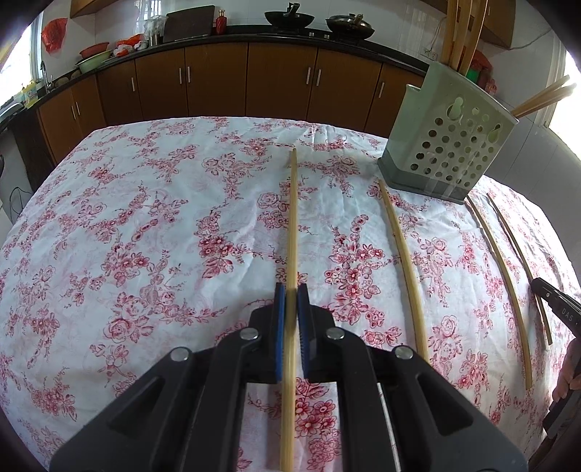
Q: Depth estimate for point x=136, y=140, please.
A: 9.0 inches
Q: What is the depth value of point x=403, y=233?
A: 6.9 inches
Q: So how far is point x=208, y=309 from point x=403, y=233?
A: 6.3 inches
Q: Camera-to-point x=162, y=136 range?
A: 9.3 inches
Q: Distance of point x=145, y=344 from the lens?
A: 3.8 inches
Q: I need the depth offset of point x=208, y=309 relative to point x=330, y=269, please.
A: -1.1 inches
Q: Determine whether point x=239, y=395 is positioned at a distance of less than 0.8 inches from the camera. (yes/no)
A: no
